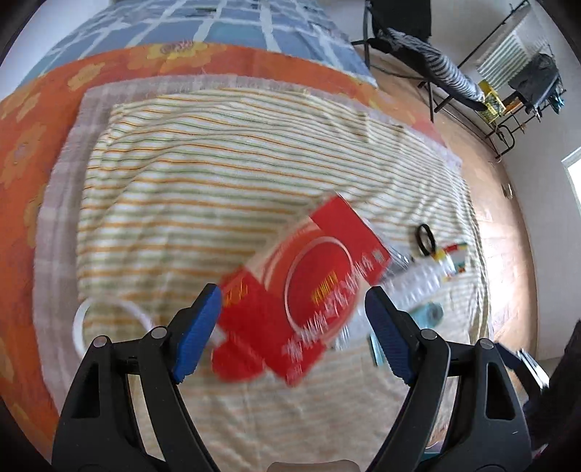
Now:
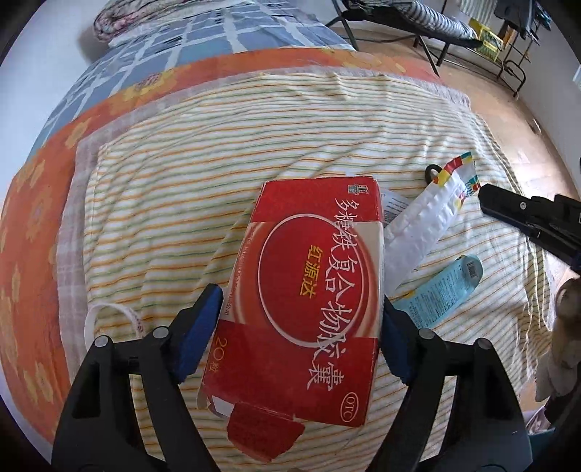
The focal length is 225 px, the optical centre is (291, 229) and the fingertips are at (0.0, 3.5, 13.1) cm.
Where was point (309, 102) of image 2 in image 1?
[339, 136]
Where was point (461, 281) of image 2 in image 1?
[426, 321]
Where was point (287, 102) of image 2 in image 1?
[320, 129]
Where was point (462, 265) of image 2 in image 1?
[428, 309]
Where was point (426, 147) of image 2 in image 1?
[421, 206]
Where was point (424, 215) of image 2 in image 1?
[419, 279]
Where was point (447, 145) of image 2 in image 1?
[436, 206]
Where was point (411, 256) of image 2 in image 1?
[401, 305]
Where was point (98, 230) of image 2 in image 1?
[102, 206]
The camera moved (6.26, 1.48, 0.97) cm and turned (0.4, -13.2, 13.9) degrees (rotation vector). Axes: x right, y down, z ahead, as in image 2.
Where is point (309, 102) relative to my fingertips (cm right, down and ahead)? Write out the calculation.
Same point in image 1: (339, 136)
Lens distortion: large, but it mostly cancels out here
With the camera's turn undone = (339, 136) rotated by (-0.4, 13.2, -13.9) degrees = (370, 116)
Disparity in x = 370 - 309 = 61 px
Pixels from centre = 370 - 291 = 79 px
Depth = (focal length * move right - pixels from centre * move ahead) / disparity = (225 * 6.26 - 79 * 0.97) / 61 = (1408.5 - 76.63) / 61 = 1331.87 / 61 = 21.8 cm
Right of the camera: about 2.0 cm
Down from the camera: about -13.8 cm
Offset = (right, down, depth) - fingertips = (2.0, -13.8, 21.8) - (0.0, 3.5, 13.1) = (2.0, -17.3, 8.7) cm
Is that point where the fingertips would close? no
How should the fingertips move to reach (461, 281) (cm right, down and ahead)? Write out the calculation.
Same point in image 1: (426, 321)
Lens distortion: too large to triangulate
Estimated depth: about 14.3 cm
Right of the camera: about 14.2 cm
Down from the camera: about 4.4 cm
Offset = (right, down, depth) - fingertips = (14.2, 4.4, 14.3) - (0.0, 3.5, 13.1) = (14.2, 0.9, 1.2) cm
Is that point where the fingertips would close? no
